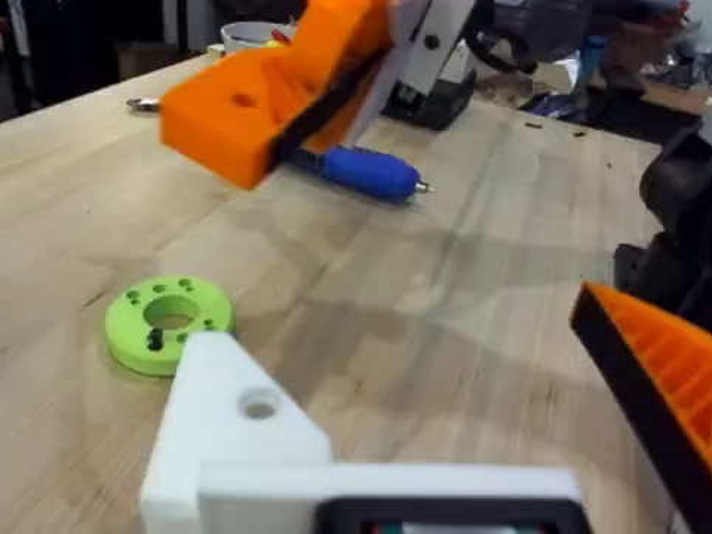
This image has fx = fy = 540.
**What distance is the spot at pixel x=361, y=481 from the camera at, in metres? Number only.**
0.103

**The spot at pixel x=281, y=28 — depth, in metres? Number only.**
0.901

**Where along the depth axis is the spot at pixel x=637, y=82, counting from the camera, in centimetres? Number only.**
162.0

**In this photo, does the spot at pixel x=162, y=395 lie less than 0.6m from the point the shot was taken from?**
Yes

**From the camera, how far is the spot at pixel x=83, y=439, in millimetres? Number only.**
308

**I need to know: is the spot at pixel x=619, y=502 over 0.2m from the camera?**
Yes

